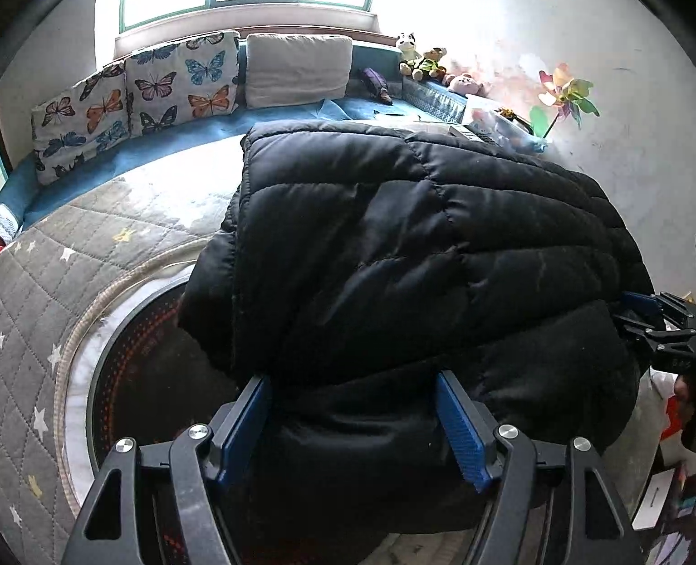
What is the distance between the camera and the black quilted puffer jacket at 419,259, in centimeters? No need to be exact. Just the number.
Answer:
13
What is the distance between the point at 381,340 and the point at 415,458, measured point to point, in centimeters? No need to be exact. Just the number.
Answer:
5
